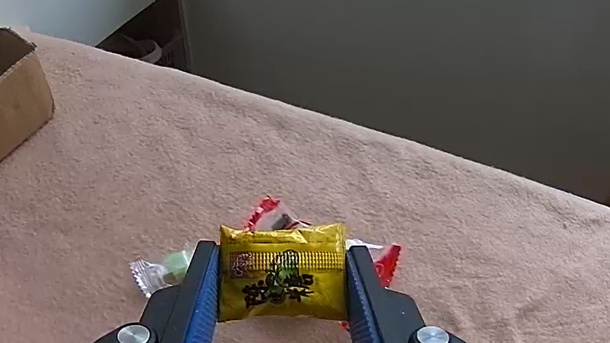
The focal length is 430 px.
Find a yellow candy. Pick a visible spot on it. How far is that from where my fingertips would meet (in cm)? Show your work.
Where the fingertips would meet: pixel (281, 264), depth ≈ 12.9 cm
Yellow candy: pixel (273, 273), depth ≈ 11.1 cm
Ahead = object depth - fingertip depth = 11.1 - 12.9 = -1.8 cm
Right of the fingertips ≈ -0.2 cm
Down from the fingertips ≈ -0.2 cm
Total distance = √(ahead² + right² + down²) = √((-1.8)² + (-0.2)² + (-0.2)²) = 1.8 cm
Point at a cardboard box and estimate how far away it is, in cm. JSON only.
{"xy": [16, 114], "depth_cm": 28.1}
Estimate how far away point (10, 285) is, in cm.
21.3
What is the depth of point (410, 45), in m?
0.700
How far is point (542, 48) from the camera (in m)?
0.588
